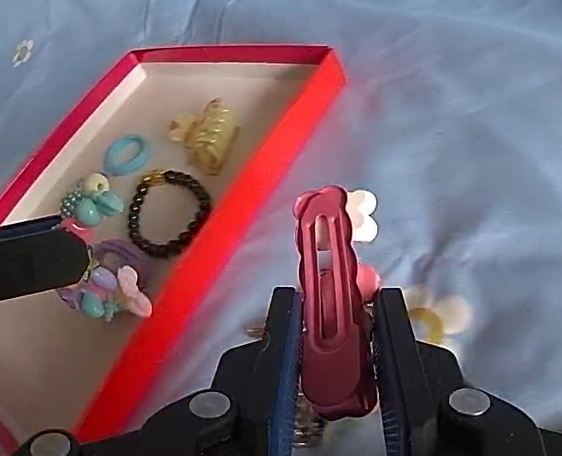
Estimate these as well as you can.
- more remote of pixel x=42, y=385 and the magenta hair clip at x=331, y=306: pixel x=42, y=385
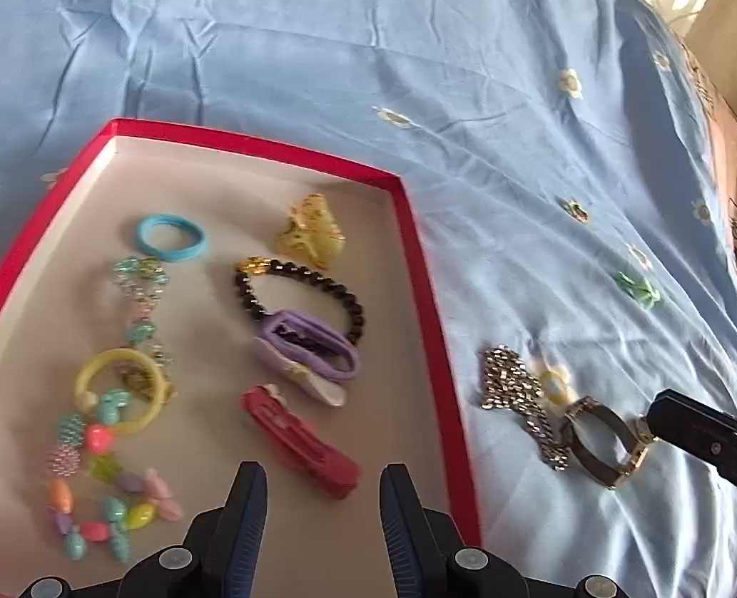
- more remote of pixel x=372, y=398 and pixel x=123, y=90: pixel x=123, y=90
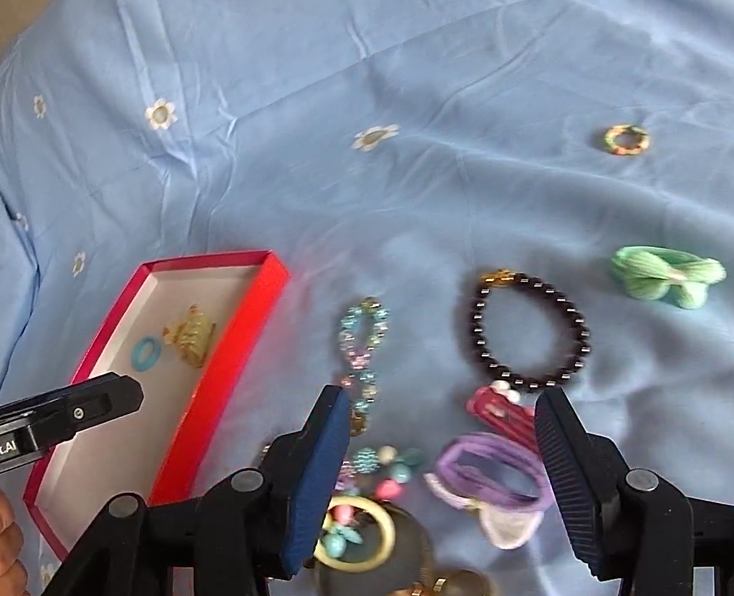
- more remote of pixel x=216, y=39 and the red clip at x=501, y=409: pixel x=216, y=39
